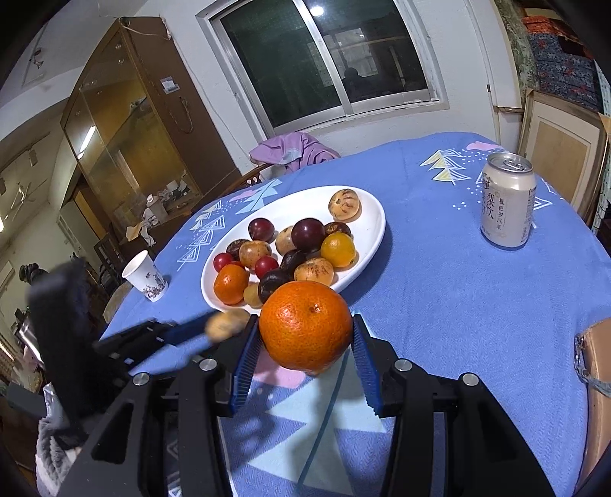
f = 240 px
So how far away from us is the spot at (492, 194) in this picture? 17.1 centimeters.
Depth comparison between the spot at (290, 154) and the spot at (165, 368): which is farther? The spot at (290, 154).
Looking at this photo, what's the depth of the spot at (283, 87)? 119.4 centimeters.
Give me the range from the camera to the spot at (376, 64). 95.7 centimeters.
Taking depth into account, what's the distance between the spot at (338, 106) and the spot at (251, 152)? 61.3 centimeters.
